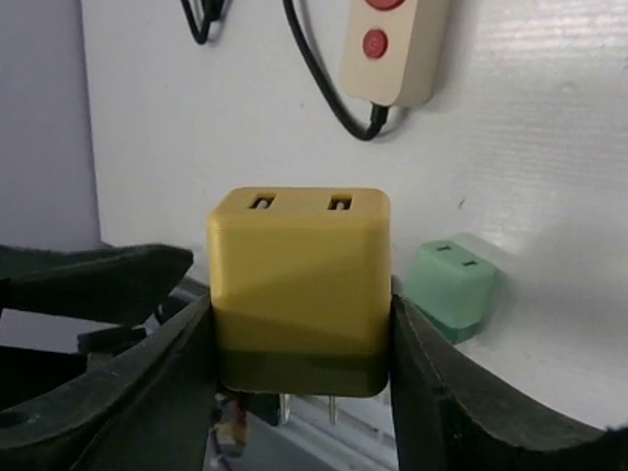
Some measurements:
Q1. If the camera faces along -z, as in OpenGL, which would have the larger z coordinate, the green plug at (452,281) or the yellow plug at (298,254)?
A1. the yellow plug

Q2. Imagine a barrier running down the left edge of the frame. Which would be nearer to it sideways, the green plug at (452,281) or the yellow plug at (298,254)?
A2. the yellow plug

Q3. Would pulling the yellow plug at (298,254) toward the green plug at (452,281) mean dragging it to the right in the image?
A3. yes

Q4. First claim: the green plug at (452,281) is nearer the camera than the yellow plug at (298,254). Second claim: the yellow plug at (298,254) is nearer the camera than the green plug at (452,281). Which is true, the second claim or the first claim?
A4. the second claim

